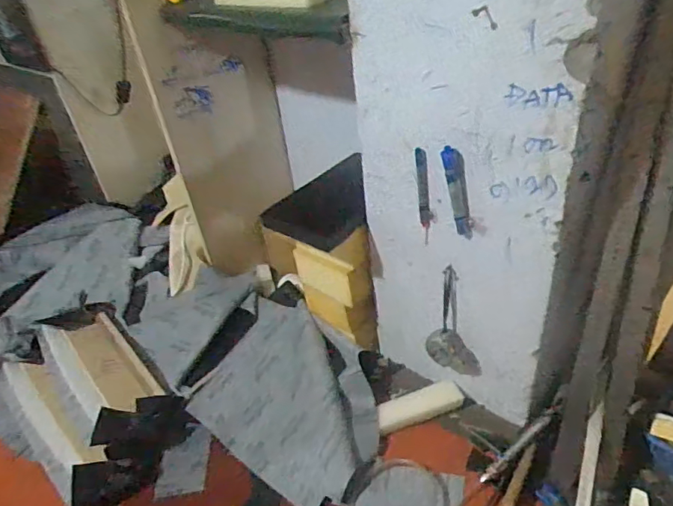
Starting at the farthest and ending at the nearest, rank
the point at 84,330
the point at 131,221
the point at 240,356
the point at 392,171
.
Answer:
the point at 131,221 > the point at 84,330 > the point at 240,356 > the point at 392,171

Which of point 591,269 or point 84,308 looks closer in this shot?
point 591,269

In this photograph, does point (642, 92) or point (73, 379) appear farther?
point (73, 379)

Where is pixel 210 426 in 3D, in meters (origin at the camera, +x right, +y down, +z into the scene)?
(-0.251, 0.345, 1.018)

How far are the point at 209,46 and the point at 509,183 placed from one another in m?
0.805

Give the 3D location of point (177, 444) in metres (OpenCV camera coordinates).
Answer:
(-0.304, 0.367, 0.978)

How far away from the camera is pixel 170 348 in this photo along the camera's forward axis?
1.153 meters

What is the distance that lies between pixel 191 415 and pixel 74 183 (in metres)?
1.617

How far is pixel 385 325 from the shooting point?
1051 millimetres

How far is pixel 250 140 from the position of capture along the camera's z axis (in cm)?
133.8

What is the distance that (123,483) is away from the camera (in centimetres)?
95.7

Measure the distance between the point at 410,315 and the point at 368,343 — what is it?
5.05 inches

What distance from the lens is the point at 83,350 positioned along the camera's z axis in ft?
4.156

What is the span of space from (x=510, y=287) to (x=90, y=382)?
0.978 m

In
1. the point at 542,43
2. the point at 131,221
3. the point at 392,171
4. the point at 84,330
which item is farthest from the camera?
the point at 131,221

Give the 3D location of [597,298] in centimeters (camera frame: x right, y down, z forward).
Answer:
(37.3, 6.5, 73.2)

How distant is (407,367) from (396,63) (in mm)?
621

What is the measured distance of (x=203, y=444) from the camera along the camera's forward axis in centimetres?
99.3

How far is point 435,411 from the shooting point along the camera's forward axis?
945 mm

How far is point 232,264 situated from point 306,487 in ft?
2.235

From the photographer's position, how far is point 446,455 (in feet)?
2.864

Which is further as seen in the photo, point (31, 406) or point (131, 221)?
point (131, 221)

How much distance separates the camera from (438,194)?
778 mm
